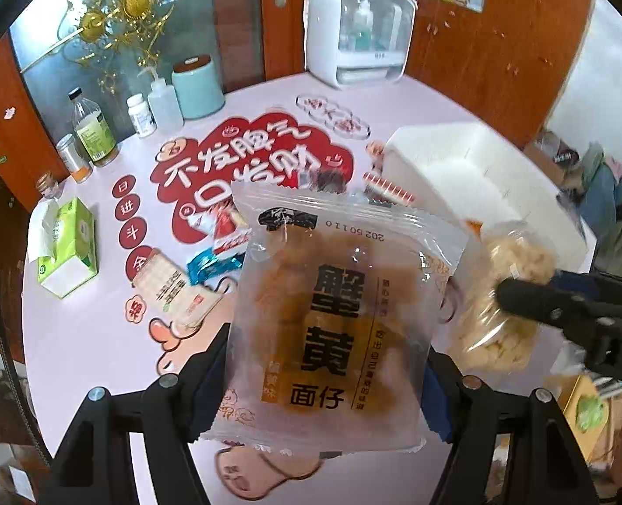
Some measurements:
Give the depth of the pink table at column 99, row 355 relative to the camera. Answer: About 25.7 cm.
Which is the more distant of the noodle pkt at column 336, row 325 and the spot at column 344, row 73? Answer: The spot at column 344, row 73.
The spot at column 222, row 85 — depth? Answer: About 61.9 cm.
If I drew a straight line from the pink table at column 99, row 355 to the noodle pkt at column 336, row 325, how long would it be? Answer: About 35.6 cm.
